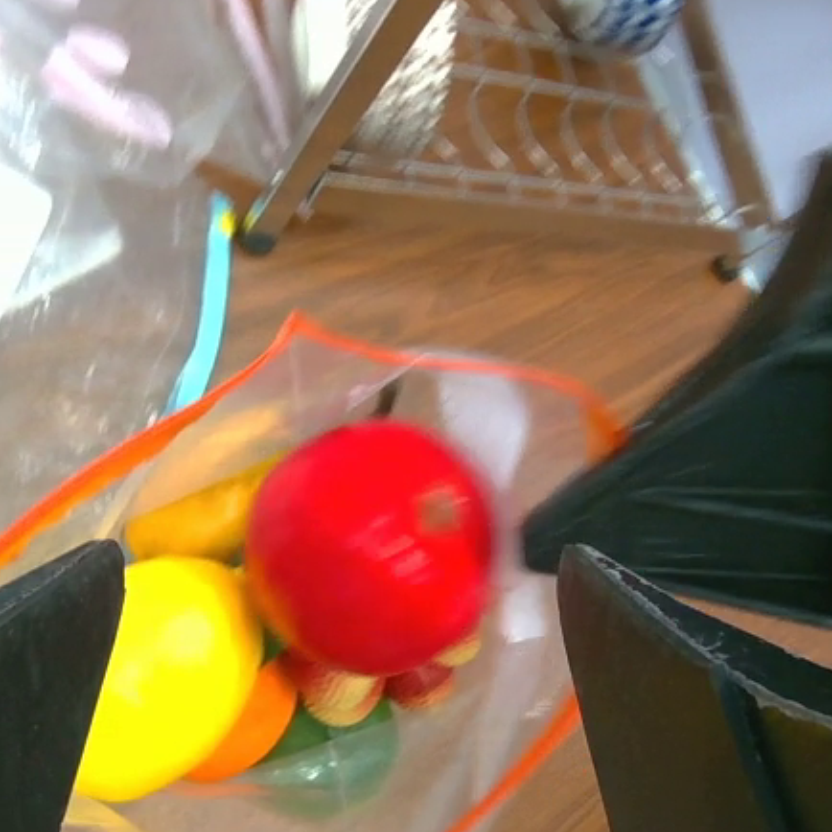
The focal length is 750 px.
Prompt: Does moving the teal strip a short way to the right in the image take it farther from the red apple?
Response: no

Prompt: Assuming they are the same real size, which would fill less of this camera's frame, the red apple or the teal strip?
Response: the teal strip

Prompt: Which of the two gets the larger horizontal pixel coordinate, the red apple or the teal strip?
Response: the red apple

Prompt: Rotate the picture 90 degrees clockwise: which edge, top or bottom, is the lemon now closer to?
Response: top

